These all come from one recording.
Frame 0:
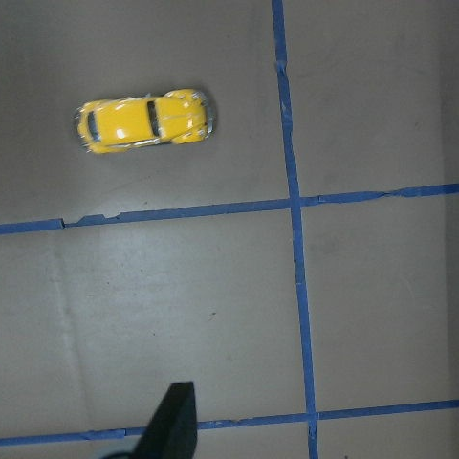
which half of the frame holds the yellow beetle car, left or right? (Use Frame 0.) left
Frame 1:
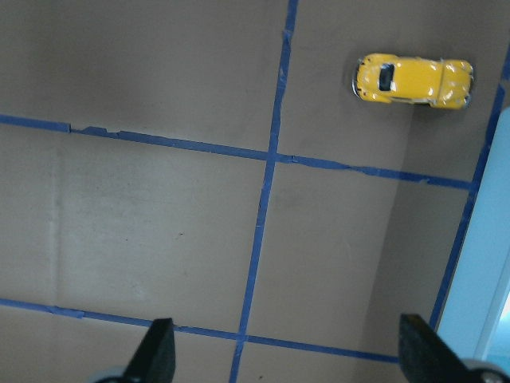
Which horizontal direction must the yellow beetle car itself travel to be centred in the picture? left
